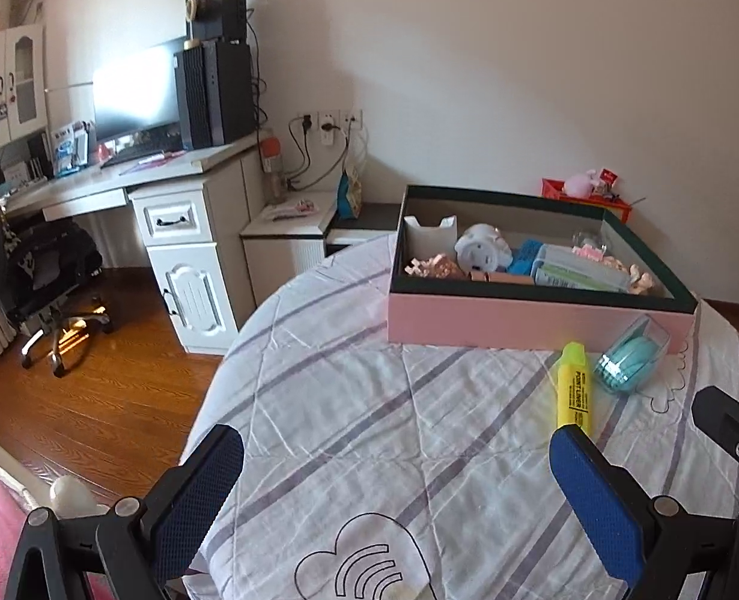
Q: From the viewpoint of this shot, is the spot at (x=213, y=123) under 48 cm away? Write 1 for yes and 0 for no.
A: 0
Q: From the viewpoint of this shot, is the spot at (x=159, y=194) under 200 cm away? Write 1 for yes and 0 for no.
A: 1
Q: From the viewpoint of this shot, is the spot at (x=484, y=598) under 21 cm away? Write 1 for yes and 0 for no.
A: 1
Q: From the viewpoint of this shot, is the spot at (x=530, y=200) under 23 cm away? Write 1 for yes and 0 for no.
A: 0
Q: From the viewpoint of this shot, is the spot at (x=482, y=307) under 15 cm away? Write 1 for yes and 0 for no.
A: 0
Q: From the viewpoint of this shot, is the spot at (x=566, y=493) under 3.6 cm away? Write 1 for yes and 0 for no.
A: 0
